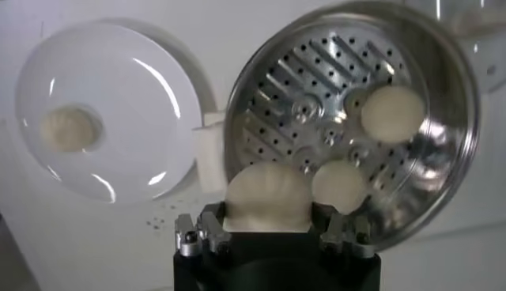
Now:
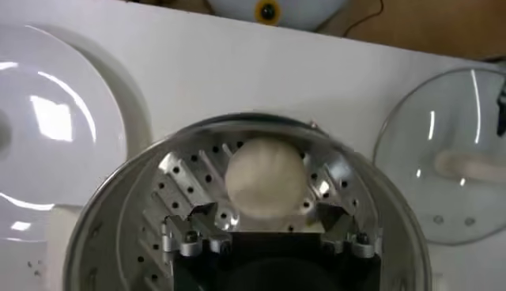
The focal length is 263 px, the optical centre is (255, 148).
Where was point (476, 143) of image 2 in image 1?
[484, 5]
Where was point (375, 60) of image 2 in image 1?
out of view
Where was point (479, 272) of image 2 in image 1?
out of view
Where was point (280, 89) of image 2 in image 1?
[303, 13]
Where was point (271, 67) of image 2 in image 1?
out of view
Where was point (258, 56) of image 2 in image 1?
out of view
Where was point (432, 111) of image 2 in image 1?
out of view
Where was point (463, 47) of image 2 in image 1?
out of view
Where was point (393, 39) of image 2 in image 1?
out of view
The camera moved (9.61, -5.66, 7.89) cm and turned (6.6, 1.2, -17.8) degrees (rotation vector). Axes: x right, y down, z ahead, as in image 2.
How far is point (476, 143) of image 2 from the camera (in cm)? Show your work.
Same point in image 1: (484, 5)
Lens distortion: small
Without the rotation = (484, 5) rotated by (-6.6, -1.2, 17.8) degrees = (492, 114)
Parallax in y = 114 - 143 = -29 px
Pixels from centre = 114 - 148 = -34 px
Depth = (focal length × move down - pixels from centre × move ahead) / parallax = (263 × (-5.66) - (-34) × 7.89) / (-29) = (-1488.58 - (-268.26)) / (-29) = -1220.32 / (-29) = 42.1 cm
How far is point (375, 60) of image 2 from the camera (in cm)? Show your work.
Same point in image 1: out of view, so can't triangulate
Estimated depth ≈ 39.3 cm
